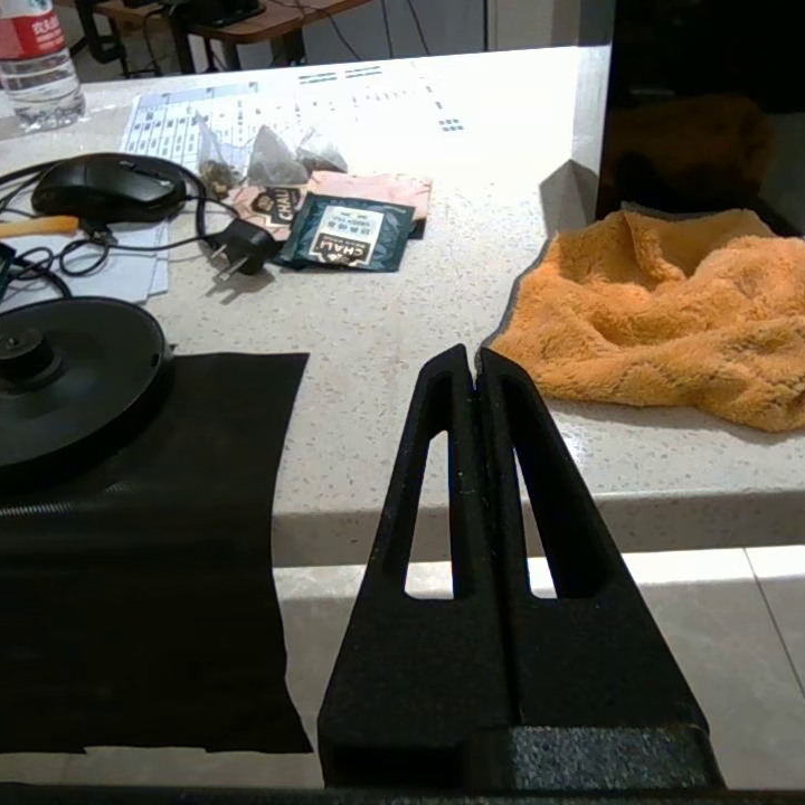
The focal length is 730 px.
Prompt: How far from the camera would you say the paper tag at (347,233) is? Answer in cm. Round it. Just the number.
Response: 45

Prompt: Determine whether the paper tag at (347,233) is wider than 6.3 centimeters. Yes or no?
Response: no

